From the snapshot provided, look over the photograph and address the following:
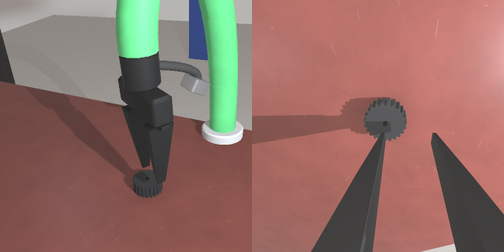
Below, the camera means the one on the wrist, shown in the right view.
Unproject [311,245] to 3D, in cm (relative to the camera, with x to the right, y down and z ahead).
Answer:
(-18.5, 34.5, 43.0)

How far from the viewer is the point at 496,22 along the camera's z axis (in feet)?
0.430

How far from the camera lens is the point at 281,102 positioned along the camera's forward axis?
8.32 inches

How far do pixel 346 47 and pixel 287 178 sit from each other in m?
0.266

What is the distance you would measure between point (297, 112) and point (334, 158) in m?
0.092

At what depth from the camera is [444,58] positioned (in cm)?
15.4

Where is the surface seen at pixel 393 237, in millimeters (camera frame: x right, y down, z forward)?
(43, 289, 363)

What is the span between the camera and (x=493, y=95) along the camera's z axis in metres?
0.164

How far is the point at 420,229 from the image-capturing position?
332mm

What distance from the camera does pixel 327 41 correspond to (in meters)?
0.165

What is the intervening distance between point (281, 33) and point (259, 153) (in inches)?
7.93

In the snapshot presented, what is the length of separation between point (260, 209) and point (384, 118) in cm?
38.6

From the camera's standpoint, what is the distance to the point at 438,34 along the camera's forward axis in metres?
0.144

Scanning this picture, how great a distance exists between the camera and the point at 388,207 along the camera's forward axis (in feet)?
0.989

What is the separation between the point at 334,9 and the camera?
15.0cm

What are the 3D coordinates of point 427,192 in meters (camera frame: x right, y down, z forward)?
(0.098, 0.128, 0.264)
